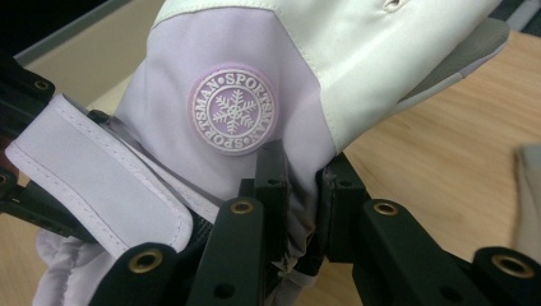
Question: depth of the round snowflake badge at (234,116)
(A) 0.047 m (B) 0.087 m
Answer: (B) 0.087 m

Question: At what distance from the camera does the point at (303,137) appear?
(A) 0.092 m (B) 0.172 m
Answer: (A) 0.092 m

Question: What's the distance from my viewpoint to the point at (310,100)?
(A) 0.090 m (B) 0.345 m (C) 0.176 m
Answer: (A) 0.090 m

Question: distance camera the point at (258,138)
(A) 0.166 m (B) 0.091 m
Answer: (B) 0.091 m

